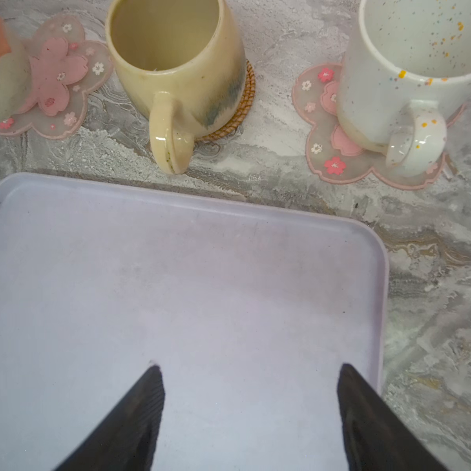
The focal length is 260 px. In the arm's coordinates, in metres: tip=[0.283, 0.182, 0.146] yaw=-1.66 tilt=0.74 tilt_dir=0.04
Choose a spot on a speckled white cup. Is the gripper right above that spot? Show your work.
Speckled white cup: pixel (425, 48)
Going straight down, the gripper lands at: (265, 341)
Gap right in the picture ≈ 0.135 m
Gap up in the picture ≈ 0.216 m
Picture right, in the arm's axes = (cos(yaw), sin(yaw)) = (cos(-1.66), sin(-1.66)) = (-0.089, -0.996)
Picture up, in the arm's axes = (-sin(yaw), cos(yaw)) = (0.996, -0.089)
Move = gap right × picture right + gap up × picture up = 0.135 × (-0.089, -0.996) + 0.216 × (0.996, -0.089) = (0.203, -0.154) m
Goal = tip + move = (0.283, 0.182) + (0.203, -0.154) = (0.486, 0.028) m
Distance to move = √(0.203² + (-0.154)²) = 0.255 m
Lined up (within 0.02 m)? 0.255 ≥ 0.02, so no
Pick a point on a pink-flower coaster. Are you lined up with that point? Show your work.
Pink-flower coaster: pixel (72, 66)
Going straight down, the gripper lands at: (265, 341)
Gap right in the picture ≈ -0.218 m
Gap up in the picture ≈ 0.273 m
Picture right, in the arm's axes = (cos(yaw), sin(yaw)) = (cos(-1.66), sin(-1.66)) = (-0.089, -0.996)
Picture up, in the arm's axes = (-sin(yaw), cos(yaw)) = (0.996, -0.089)
Move = gap right × picture right + gap up × picture up = -0.218 × (-0.089, -0.996) + 0.273 × (0.996, -0.089) = (0.291, 0.193) m
Goal = tip + move = (0.283, 0.182) + (0.291, 0.193) = (0.574, 0.375) m
Distance to move = √(0.291² + 0.193²) = 0.349 m
Lined up (within 0.02 m)? 0.349 ≥ 0.02, so no
